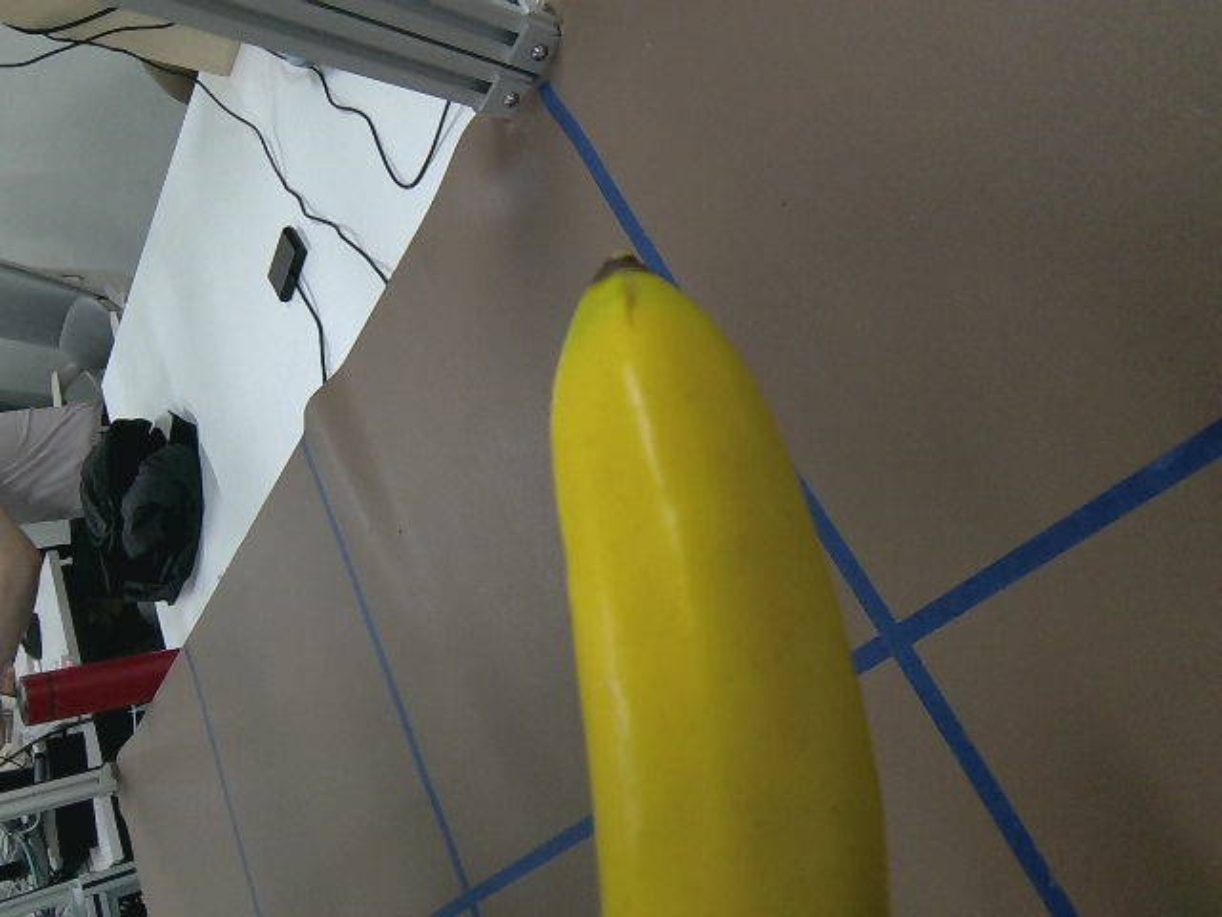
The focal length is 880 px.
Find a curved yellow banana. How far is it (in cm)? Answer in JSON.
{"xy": [732, 765], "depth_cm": 11.4}
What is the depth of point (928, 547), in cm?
36.3
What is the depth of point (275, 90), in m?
1.02
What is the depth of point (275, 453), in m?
1.07
